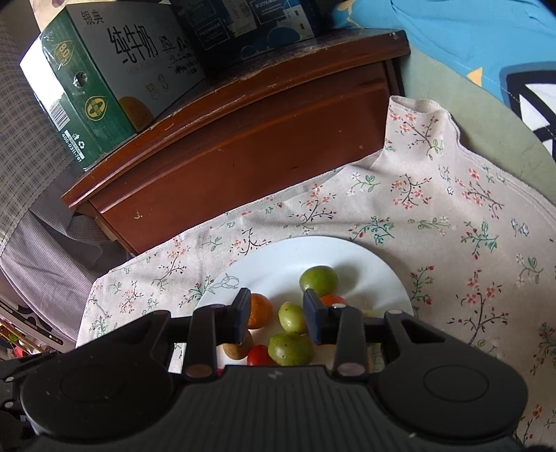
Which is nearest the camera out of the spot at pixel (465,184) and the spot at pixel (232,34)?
the spot at pixel (465,184)
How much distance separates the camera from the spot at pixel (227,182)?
~32.0cm
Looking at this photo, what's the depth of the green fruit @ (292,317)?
~19.6cm
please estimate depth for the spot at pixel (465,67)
~12.8cm
